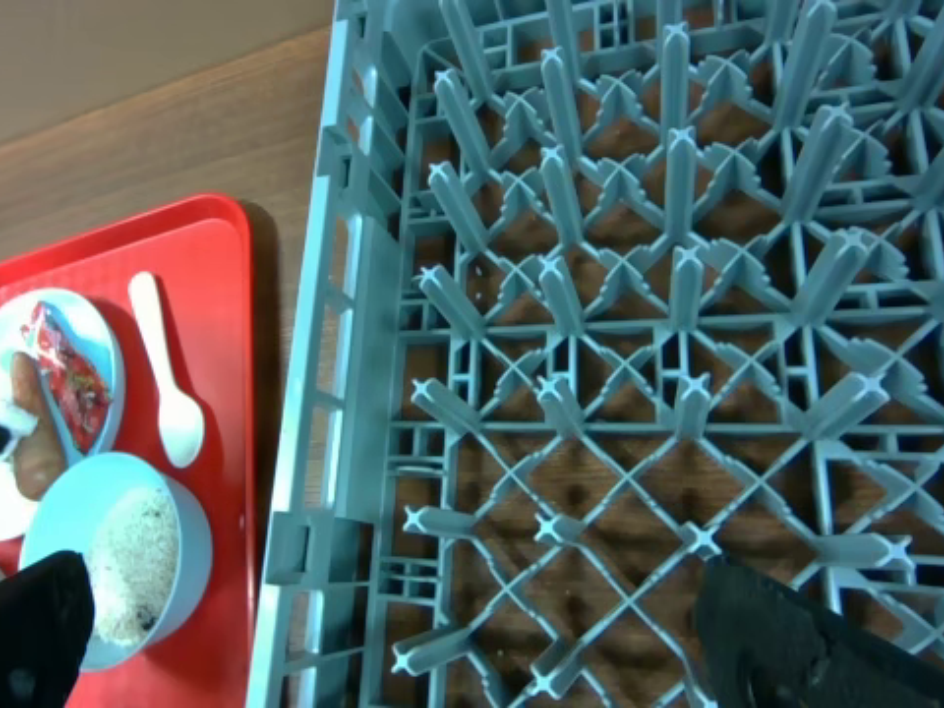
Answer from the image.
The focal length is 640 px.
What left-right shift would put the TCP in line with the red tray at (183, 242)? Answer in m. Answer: 0.156 m left
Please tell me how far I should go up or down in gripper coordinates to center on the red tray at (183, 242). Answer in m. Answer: 0.049 m down
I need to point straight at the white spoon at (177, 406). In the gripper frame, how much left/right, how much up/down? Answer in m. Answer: 0.142 m left and 0.133 m down
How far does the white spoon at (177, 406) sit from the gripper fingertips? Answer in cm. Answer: about 34.8 cm
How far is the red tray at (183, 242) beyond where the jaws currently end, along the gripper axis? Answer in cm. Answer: about 38.4 cm
